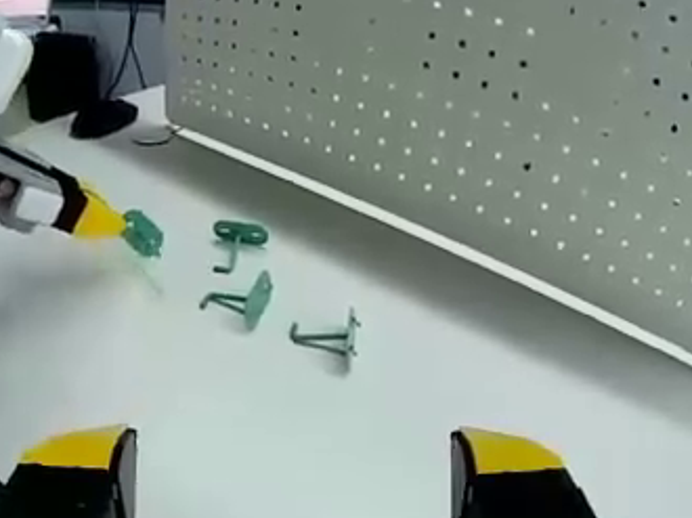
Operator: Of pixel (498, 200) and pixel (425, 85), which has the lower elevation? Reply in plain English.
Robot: It's pixel (498, 200).
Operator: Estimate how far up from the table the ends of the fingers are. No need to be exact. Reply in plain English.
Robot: I'd estimate 10 cm.
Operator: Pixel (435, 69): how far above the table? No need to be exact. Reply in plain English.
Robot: It's 15 cm up.
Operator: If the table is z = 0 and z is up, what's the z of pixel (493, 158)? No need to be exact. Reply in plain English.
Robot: Its height is 10 cm.
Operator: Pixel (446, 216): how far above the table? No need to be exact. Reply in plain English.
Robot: Its height is 3 cm.
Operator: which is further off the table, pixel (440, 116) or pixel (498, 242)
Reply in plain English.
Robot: Pixel (440, 116) is higher.
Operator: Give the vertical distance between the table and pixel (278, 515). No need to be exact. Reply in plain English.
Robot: Its height is 0 cm.
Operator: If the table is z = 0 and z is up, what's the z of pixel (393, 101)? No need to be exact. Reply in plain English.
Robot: Its height is 12 cm.
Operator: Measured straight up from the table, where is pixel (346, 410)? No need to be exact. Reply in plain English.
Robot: Its height is 0 cm.
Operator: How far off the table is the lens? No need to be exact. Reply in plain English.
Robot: It's 22 cm up.
